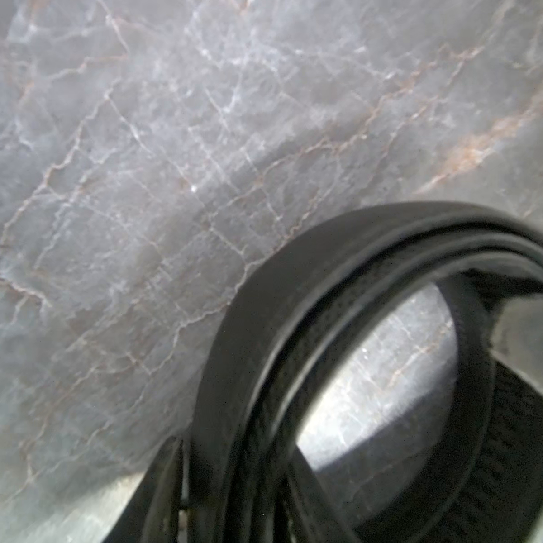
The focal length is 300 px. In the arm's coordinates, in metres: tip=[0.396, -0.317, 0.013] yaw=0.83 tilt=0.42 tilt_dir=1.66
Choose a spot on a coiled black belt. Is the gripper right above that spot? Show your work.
Coiled black belt: at (502, 479)
Spot straight below the gripper: (227, 446)
Offset right in the picture ≈ 0.119 m
Offset up in the picture ≈ -0.035 m
Picture right, in the arm's axes = (cos(yaw), sin(yaw)) = (cos(0.83), sin(0.83)) = (0.675, 0.738)
Picture up, in the arm's axes = (-sin(yaw), cos(yaw)) = (-0.738, 0.675)
Move = offset right * picture right + offset up * picture up = 0.119 * (0.675, 0.738) + (-0.035) * (-0.738, 0.675) = (0.106, 0.064) m
New position = tip + move = (0.396, -0.317) + (0.106, 0.064) = (0.502, -0.253) m
Distance to move = sqrt(0.106^2 + 0.064^2) = 0.124 m
Lined up (within 0.02 m)? 0.124 >= 0.02, so no
